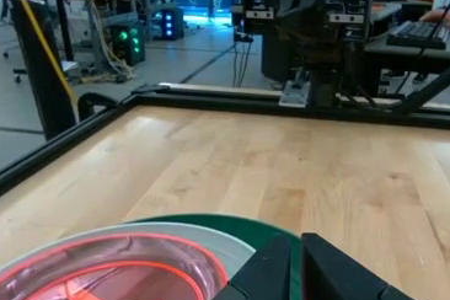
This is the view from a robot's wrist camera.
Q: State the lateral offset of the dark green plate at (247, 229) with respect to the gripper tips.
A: 2.0 centimetres to the left to line up with the dark green plate.
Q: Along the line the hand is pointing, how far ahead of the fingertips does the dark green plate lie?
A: Something like 21.2 centimetres.
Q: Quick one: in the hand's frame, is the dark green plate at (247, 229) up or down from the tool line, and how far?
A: For the arm to point straight at the dark green plate at (247, 229), its up/down shift in the end effector's frame is 9.4 centimetres down.
